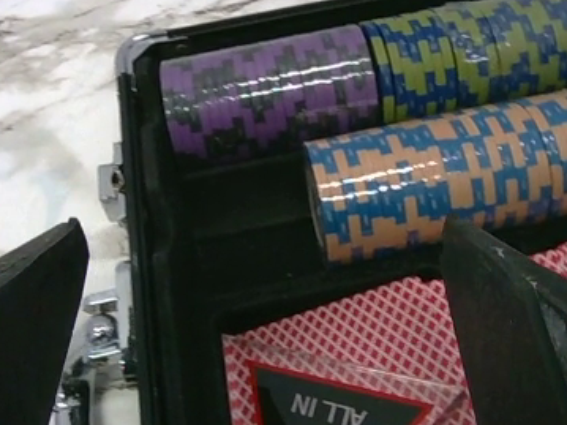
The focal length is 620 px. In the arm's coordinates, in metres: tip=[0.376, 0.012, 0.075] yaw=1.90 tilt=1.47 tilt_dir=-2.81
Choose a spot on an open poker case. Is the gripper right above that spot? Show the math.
Open poker case: at (253, 406)
Where the gripper would land: (274, 295)
Offset right in the picture ≈ -0.007 m
Offset up in the picture ≈ -0.029 m
Picture right, in the arm's axes = (cos(yaw), sin(yaw)) = (cos(1.90), sin(1.90)) = (-0.323, 0.946)
Picture up, in the arm's axes = (-sin(yaw), cos(yaw)) = (-0.946, -0.323)
Move = offset right × picture right + offset up × picture up = -0.007 × (-0.323, 0.946) + (-0.029) × (-0.946, -0.323) = (0.030, 0.003) m
New position = tip + move = (0.376, 0.012) + (0.030, 0.003) = (0.406, 0.015) m
Length of the move = √(0.030² + 0.003²) = 0.030 m
Lined up (within 0.02 m)? 0.030 ≥ 0.02, so no
